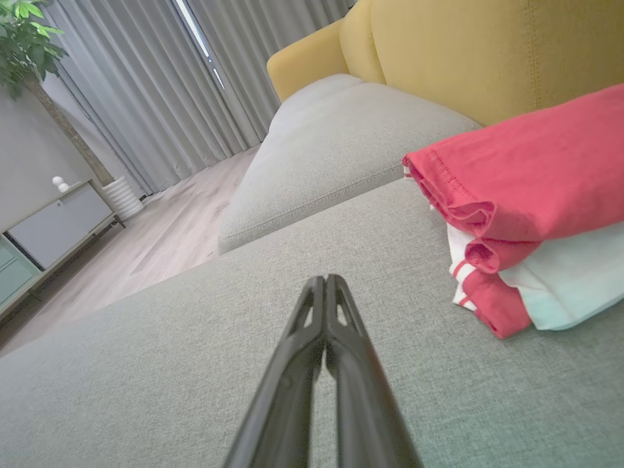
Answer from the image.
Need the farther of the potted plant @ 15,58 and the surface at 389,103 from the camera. The potted plant @ 15,58.
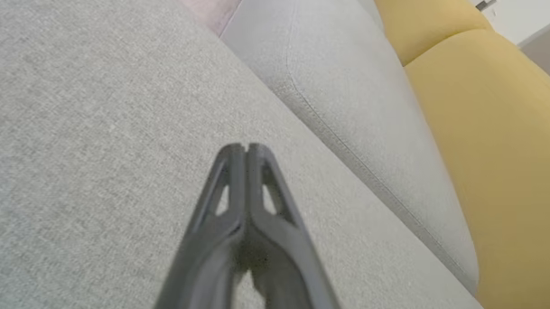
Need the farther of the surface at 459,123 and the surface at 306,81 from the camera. The surface at 459,123.
